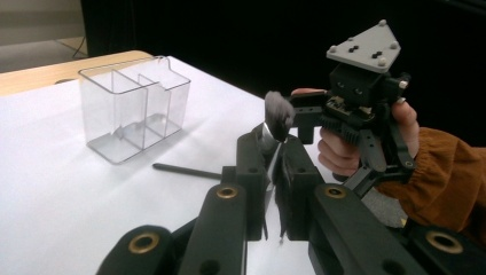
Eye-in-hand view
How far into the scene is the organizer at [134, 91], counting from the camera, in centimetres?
Its depth is about 26.8 centimetres.
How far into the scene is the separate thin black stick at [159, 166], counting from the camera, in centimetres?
Its depth is about 32.0 centimetres.
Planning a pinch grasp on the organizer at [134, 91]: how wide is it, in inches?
Looks like 5.1 inches.
